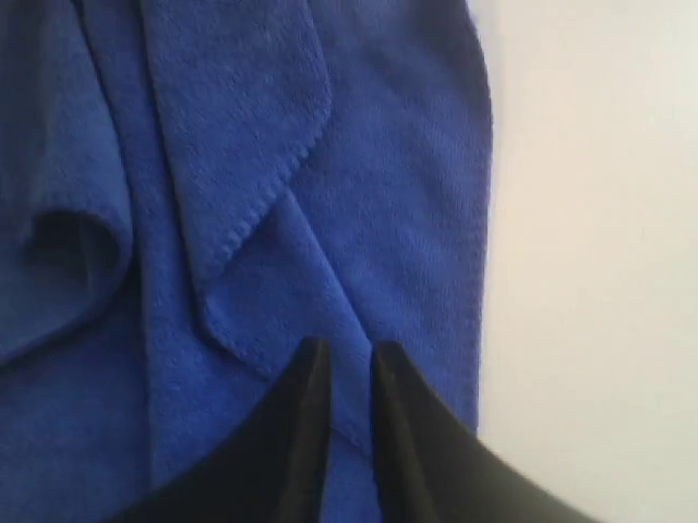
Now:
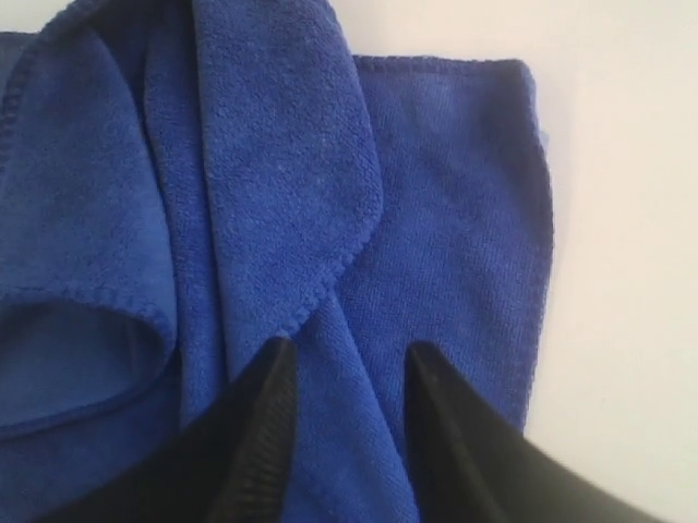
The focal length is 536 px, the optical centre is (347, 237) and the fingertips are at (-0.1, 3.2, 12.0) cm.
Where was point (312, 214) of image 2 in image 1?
[263, 111]
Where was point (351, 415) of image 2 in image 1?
[318, 301]
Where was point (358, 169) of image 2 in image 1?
[304, 61]
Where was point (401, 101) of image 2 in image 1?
[341, 5]
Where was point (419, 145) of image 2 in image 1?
[361, 44]
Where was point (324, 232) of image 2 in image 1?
[276, 127]
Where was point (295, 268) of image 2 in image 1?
[250, 162]
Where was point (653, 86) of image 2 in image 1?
out of view
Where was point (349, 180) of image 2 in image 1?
[296, 73]
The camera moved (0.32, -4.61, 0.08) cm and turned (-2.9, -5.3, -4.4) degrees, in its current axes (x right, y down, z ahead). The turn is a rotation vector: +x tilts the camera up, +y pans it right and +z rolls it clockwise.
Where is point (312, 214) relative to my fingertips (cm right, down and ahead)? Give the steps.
In image 1: (263, 111)
Lens distortion: small
With the camera's turn undone = (263, 111) rotated by (2.9, 5.3, 4.4) degrees = (323, 79)
Parallax in y = 79 - 214 = -135 px
Pixels from centre = 79 - 237 = -158 px
Depth = (focal length * move down - pixels from centre * move ahead) / parallax = (536 * (-4.61) - (-158) * 0.08) / (-135) = (-2470.96 - (-12.64)) / (-135) = -2458.32 / (-135) = 18.2 cm
Right of the camera = (x - centre x) * depth / focal length = (312 - 347) * 18.2 / 536 = -1.2 cm
Down from the camera = (y - centre y) * depth / focal length = (214 - 237) * 18.2 / 536 = -0.8 cm
From the fingertips = (right, down, depth) - fingertips = (-1.2, -0.8, 18.2) - (-0.1, 3.2, 12.0) = (-1.1, -4.0, 6.2) cm
Is that point where the fingertips would close? no
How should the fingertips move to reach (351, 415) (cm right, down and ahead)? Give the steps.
In image 1: (318, 301)
Lens distortion: small
With the camera's turn undone = (318, 301) rotated by (2.9, 5.3, 4.4) degrees = (364, 273)
Parallax in y = 273 - 415 = -142 px
Pixels from centre = 273 - 237 = 36 px
Depth = (focal length * move down - pixels from centre * move ahead) / parallax = (536 * (-4.61) - 36 * 0.08) / (-142) = (-2470.96 - 2.88) / (-142) = -2473.84 / (-142) = 17.4 cm
Right of the camera = (x - centre x) * depth / focal length = (351 - 347) * 17.4 / 536 = 0.1 cm
Down from the camera = (y - centre y) * depth / focal length = (415 - 237) * 17.4 / 536 = 5.8 cm
From the fingertips = (right, down, depth) - fingertips = (0.1, 5.8, 17.4) - (-0.1, 3.2, 12.0) = (0.2, 2.6, 5.4) cm
Is that point where the fingertips would close? no
